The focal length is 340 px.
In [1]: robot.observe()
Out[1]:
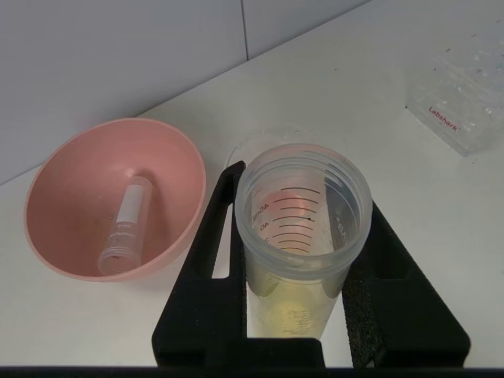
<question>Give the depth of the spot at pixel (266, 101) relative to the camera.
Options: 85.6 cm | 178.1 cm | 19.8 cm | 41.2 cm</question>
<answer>41.2 cm</answer>
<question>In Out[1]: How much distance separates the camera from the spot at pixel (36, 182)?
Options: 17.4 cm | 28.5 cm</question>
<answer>28.5 cm</answer>
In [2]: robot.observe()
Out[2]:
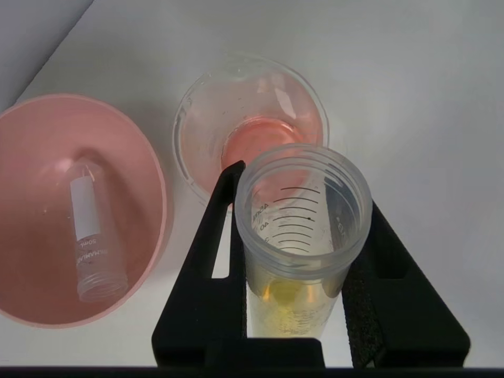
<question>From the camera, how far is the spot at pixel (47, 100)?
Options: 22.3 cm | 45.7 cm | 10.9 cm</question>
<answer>22.3 cm</answer>
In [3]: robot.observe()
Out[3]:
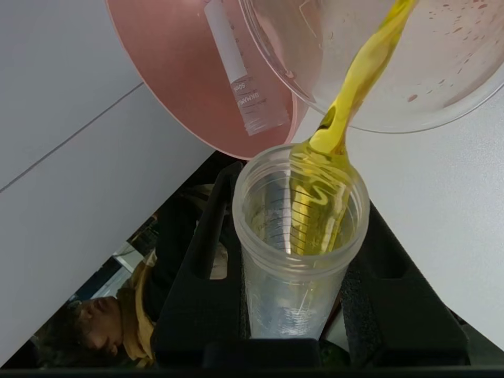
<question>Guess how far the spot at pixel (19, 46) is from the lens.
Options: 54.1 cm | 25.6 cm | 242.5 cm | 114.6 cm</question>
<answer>25.6 cm</answer>
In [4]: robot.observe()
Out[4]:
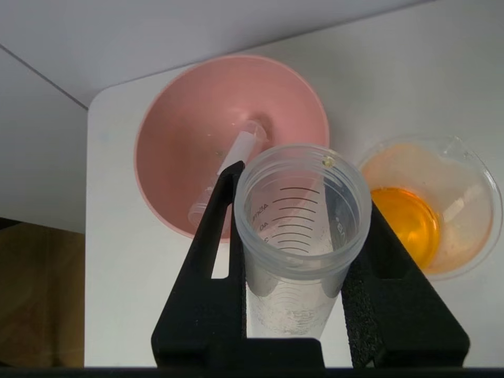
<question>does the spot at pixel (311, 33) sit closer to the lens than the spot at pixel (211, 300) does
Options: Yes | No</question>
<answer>No</answer>
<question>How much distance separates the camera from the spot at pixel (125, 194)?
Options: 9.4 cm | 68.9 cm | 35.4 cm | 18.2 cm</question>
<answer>35.4 cm</answer>
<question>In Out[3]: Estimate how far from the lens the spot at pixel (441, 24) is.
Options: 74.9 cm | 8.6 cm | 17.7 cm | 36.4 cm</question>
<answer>17.7 cm</answer>
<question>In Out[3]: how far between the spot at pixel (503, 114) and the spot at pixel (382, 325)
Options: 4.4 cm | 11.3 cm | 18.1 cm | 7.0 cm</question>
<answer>18.1 cm</answer>
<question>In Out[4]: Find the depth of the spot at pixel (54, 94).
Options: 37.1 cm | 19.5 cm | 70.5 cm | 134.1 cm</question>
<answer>37.1 cm</answer>
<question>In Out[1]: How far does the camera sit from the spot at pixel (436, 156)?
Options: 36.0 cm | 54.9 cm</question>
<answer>36.0 cm</answer>
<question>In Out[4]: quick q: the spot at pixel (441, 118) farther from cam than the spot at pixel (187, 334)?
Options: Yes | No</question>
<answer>Yes</answer>
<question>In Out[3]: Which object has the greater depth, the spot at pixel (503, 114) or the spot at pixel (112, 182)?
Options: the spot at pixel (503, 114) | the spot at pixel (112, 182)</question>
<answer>the spot at pixel (112, 182)</answer>
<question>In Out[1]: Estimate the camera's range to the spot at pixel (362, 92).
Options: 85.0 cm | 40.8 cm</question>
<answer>40.8 cm</answer>
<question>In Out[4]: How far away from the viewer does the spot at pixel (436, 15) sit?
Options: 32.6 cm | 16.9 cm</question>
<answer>32.6 cm</answer>
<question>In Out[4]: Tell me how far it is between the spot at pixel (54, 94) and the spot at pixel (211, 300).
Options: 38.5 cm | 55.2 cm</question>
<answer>38.5 cm</answer>
